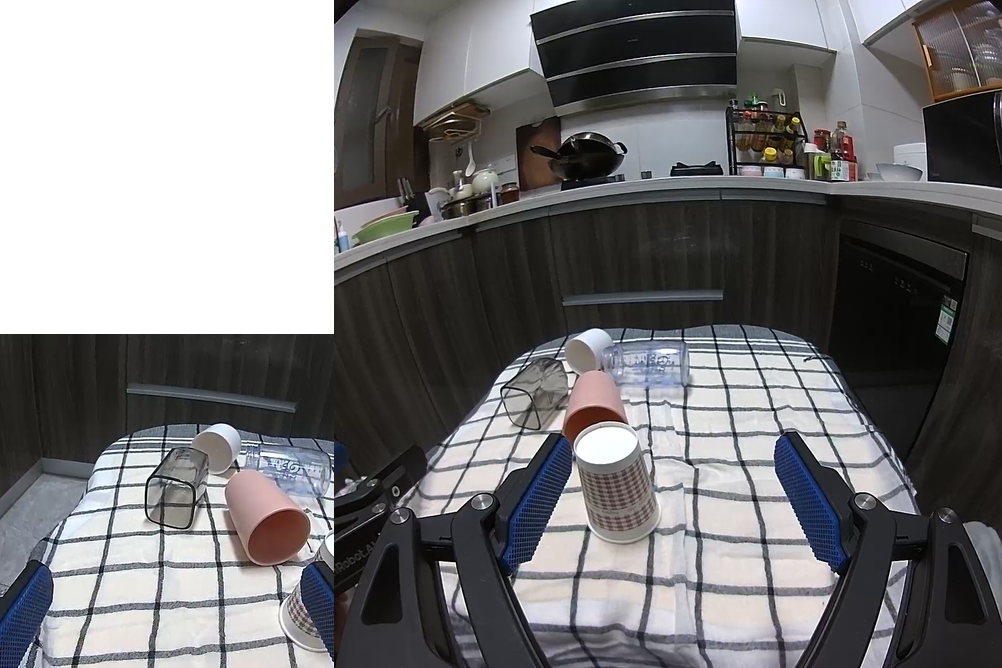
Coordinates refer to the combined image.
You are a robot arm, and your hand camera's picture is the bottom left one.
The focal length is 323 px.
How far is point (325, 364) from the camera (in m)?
0.945
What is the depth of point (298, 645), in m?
0.239
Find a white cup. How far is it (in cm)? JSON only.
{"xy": [218, 446], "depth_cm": 47.0}
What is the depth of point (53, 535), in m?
0.348
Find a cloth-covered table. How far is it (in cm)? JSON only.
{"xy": [181, 644], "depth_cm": 24.1}
